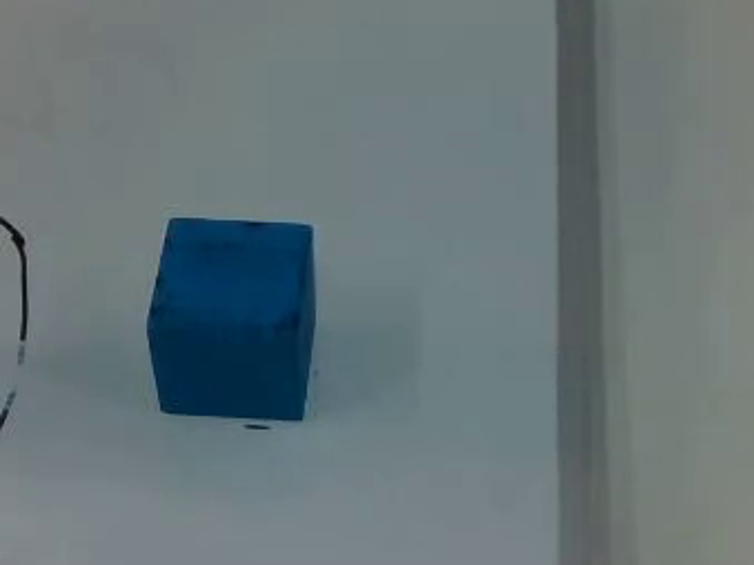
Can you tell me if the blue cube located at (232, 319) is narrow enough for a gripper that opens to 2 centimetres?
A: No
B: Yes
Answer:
A
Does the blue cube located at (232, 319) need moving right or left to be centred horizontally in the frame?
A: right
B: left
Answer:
A
